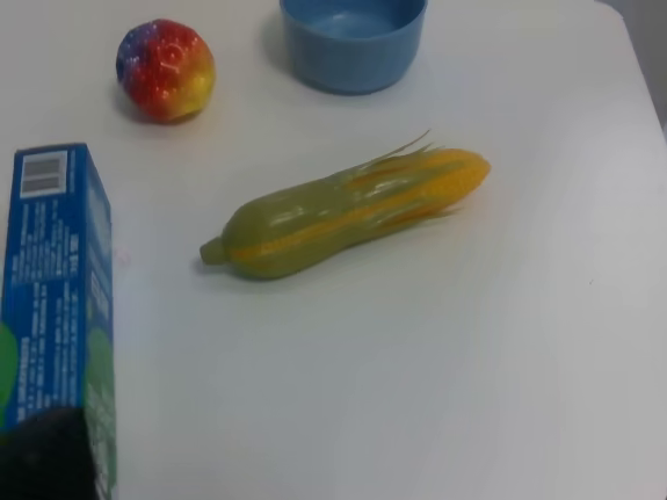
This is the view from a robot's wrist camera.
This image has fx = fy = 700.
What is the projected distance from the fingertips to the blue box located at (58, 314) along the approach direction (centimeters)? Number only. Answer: 22.1
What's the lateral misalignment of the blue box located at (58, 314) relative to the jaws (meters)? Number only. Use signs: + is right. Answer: -0.158
